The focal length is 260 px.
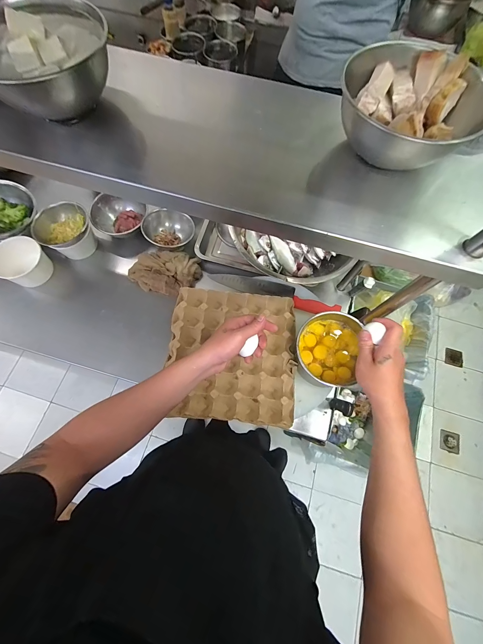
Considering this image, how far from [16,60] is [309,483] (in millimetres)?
1713

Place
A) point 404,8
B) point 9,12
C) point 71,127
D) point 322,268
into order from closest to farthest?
point 9,12
point 71,127
point 322,268
point 404,8

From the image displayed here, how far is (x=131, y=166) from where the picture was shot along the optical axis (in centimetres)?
47.7

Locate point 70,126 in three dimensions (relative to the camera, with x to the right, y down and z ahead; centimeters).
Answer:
(-23.9, -27.3, 36.5)

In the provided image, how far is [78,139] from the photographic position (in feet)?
1.251

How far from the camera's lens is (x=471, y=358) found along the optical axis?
5.418 feet

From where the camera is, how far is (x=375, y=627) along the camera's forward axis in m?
0.318

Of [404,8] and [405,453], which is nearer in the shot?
[405,453]

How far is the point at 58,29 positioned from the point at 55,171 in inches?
27.66

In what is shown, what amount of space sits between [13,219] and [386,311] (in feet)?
3.414

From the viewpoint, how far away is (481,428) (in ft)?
4.879

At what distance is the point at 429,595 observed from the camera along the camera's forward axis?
0.314 meters

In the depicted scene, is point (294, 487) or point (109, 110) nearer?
point (109, 110)

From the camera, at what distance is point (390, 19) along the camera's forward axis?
984 millimetres

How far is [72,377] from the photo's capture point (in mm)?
1578

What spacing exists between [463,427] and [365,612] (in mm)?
1638

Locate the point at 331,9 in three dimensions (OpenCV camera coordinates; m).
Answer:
(0.329, -1.138, 0.957)

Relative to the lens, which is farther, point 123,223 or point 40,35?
point 123,223

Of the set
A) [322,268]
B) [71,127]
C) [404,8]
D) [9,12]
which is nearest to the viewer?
[9,12]

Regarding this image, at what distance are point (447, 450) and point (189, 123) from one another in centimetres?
190.8

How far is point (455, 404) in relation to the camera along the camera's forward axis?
1534 mm

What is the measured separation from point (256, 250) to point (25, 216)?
715mm

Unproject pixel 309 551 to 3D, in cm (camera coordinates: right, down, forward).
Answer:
(14.8, 49.7, 56.8)
